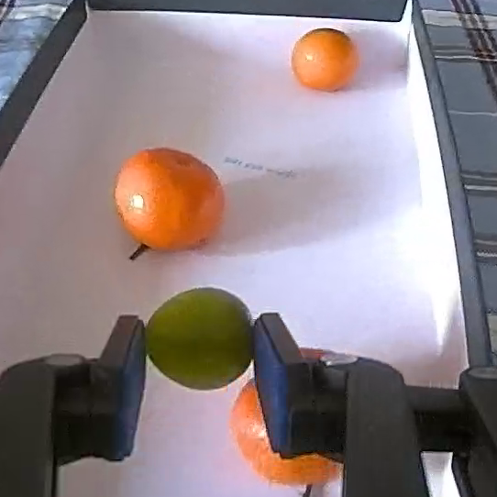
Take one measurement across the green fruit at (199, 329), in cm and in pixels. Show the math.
Real size ≈ 2.2 cm
Edges: (199, 288), (199, 390)
Apparent size = 390 - 288 = 102 px
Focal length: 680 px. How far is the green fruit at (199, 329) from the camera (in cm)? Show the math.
Depth = focal length * real size / apparent size = 680 * 2.2 / 102 = 14.7 cm
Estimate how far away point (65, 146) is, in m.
0.300
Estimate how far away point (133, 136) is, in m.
0.306
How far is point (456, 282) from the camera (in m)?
0.202
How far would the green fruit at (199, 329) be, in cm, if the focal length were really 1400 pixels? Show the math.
Depth = focal length * real size / apparent size = 1400 * 2.2 / 102 = 30.2 cm
